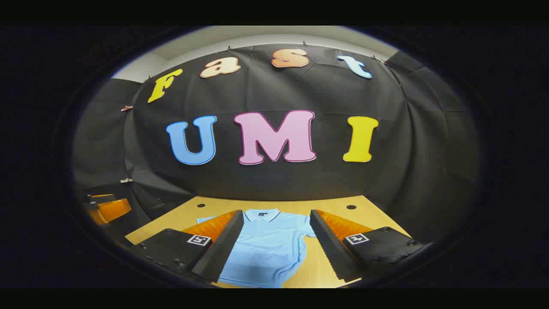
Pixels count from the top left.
<question>Is pixel (296, 86) less than 0.9 m away from where the picture was taken?
[a] No
[b] Yes</question>
<answer>b</answer>
<question>Is the shirt seen at (268, 244) less than 0.61 m away from where the picture was taken?
[a] No
[b] Yes</question>
<answer>b</answer>
<question>Is pixel (307, 167) less than 0.9 m away from where the picture was taken?
[a] Yes
[b] No</question>
<answer>a</answer>
<question>Is pixel (339, 197) less than 1 m away from where the picture was taken?
[a] Yes
[b] No</question>
<answer>a</answer>
<question>Is pixel (381, 139) less than 0.22 m away from where the picture was taken?
[a] Yes
[b] No</question>
<answer>b</answer>
